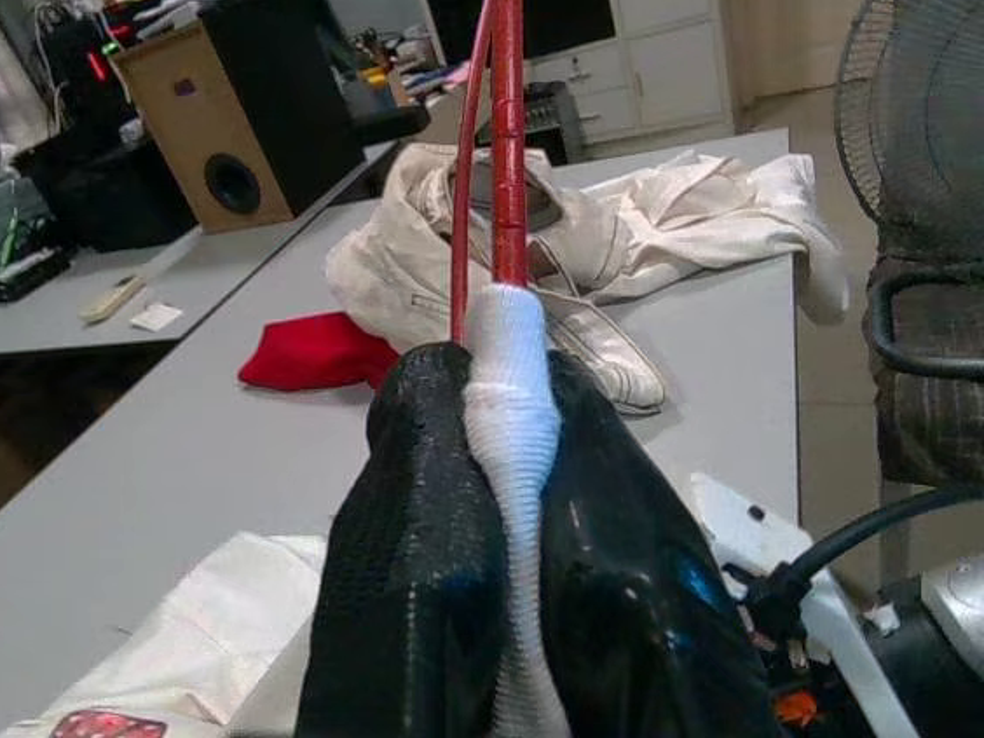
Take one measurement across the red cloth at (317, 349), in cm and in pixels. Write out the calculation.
True size ≈ 7.4 cm
Edge pixels: (317, 317), (318, 388)
Size in pixels = √((318 - 317)² + (388 - 317)²) = 71 px
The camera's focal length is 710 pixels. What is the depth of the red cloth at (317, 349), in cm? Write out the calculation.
Depth = focal length · true size / size in pixels = 710 · 7.4 / 71 = 74.0 cm
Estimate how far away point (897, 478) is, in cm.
88.8
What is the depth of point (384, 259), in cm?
57.4
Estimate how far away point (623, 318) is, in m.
0.65
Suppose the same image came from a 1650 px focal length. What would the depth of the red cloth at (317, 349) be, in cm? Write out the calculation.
Depth = focal length · true size / size in pixels = 1650 · 7.4 / 71 = 172.0 cm
